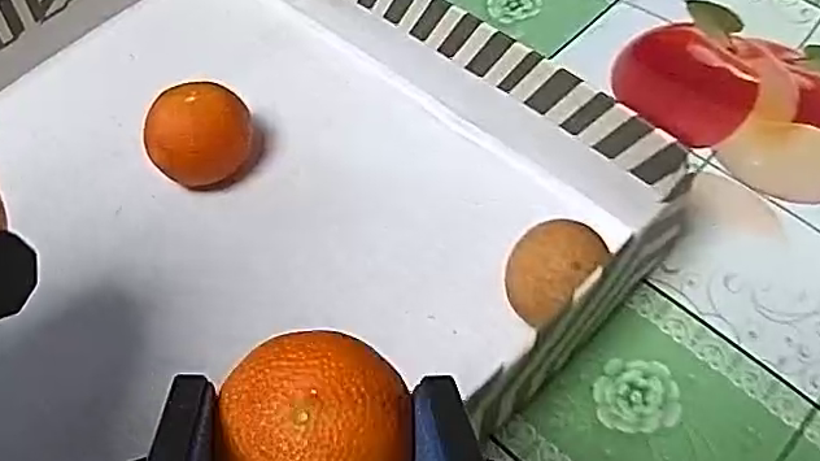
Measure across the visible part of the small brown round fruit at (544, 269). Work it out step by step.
Actual size ≈ 2.6 cm
Opposite edges: (512, 306), (584, 226)
Size in the image = √((584 - 512)² + (306 - 226)²) = 108 px
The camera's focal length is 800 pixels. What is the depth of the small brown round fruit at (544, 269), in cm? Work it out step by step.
Distance = focal length · actual size / size in the image = 800 · 2.6 / 108 = 19.3 cm
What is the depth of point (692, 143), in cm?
22.4
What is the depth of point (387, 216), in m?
0.227
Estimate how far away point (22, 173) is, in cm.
27.0
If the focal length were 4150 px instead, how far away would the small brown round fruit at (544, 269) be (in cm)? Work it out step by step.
Distance = focal length · actual size / size in the image = 4150 · 2.6 / 108 = 99.9 cm
